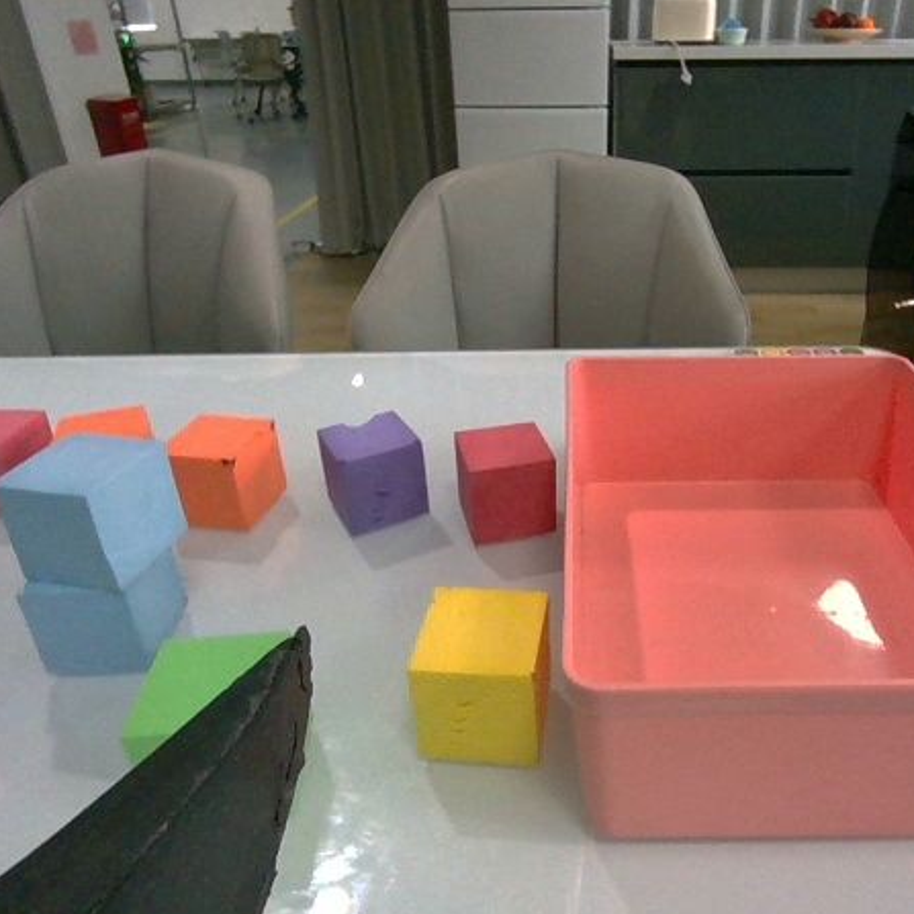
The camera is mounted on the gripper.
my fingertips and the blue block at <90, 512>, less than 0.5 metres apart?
yes
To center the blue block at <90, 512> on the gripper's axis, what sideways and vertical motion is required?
0.242 metres to the left, 0.156 metres down
